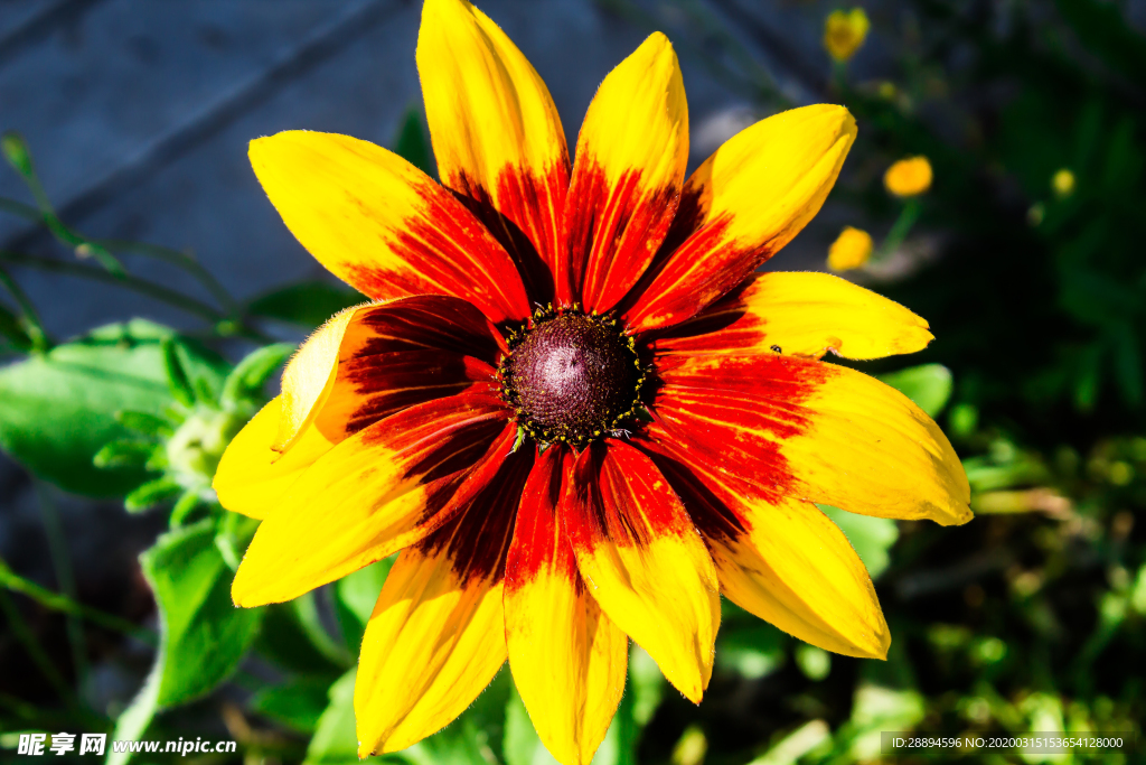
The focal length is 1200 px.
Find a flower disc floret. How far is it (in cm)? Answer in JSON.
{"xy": [572, 378], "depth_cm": 16.5}
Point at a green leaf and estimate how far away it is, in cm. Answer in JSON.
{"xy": [195, 614], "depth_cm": 19.3}
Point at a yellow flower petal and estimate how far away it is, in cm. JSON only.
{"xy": [815, 434], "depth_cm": 15.6}
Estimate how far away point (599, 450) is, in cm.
17.2
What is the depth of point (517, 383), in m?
0.171
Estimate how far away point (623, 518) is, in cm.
16.3
